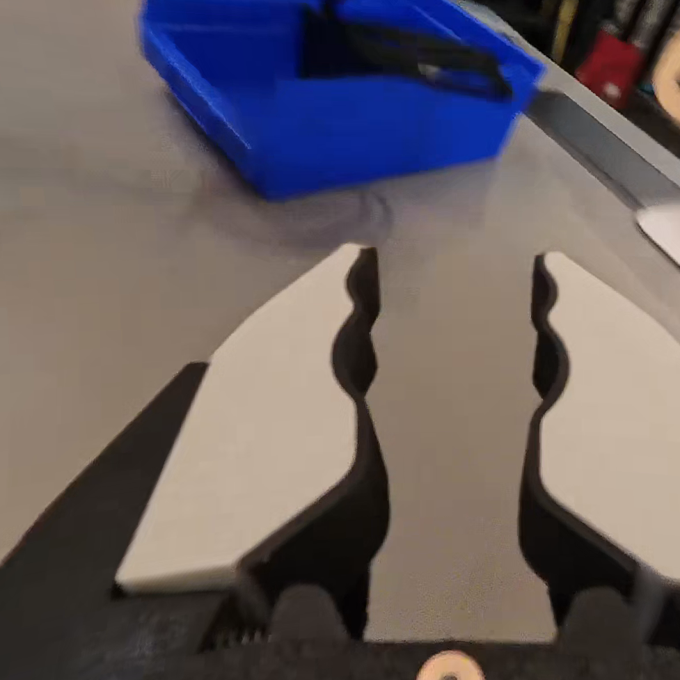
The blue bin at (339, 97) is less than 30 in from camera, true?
yes

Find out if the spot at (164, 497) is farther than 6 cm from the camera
yes

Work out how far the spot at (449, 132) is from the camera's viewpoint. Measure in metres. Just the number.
0.485

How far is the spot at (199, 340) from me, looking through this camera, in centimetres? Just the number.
35.3

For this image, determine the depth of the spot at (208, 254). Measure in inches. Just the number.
15.9

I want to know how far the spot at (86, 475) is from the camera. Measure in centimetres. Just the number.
8.2

